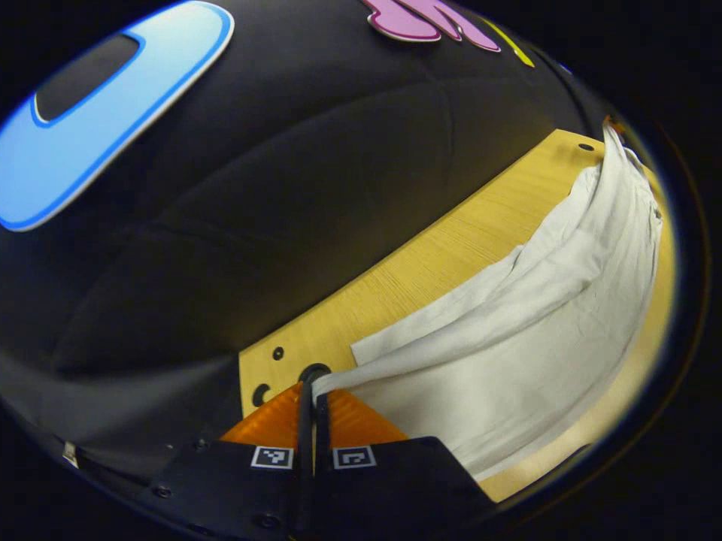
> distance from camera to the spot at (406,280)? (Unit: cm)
33.7
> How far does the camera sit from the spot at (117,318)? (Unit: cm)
17.3
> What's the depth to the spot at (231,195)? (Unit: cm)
17.8
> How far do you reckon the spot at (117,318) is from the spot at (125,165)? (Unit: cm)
21.4
